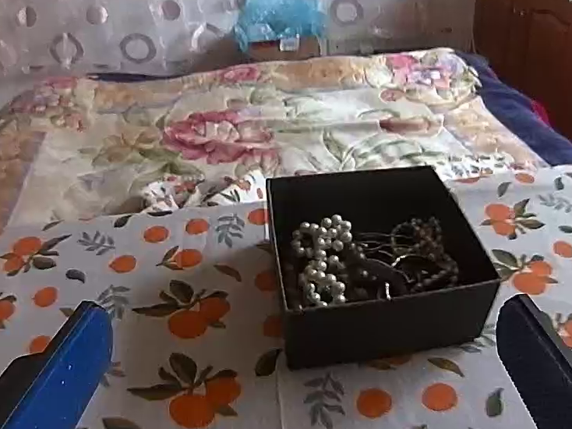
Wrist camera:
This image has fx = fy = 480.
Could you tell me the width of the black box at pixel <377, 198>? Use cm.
about 14.0 cm
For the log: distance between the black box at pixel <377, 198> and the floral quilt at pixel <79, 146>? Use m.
about 0.936 m
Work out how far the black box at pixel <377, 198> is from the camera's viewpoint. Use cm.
about 35.8 cm
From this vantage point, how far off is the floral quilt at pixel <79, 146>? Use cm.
about 107.0 cm
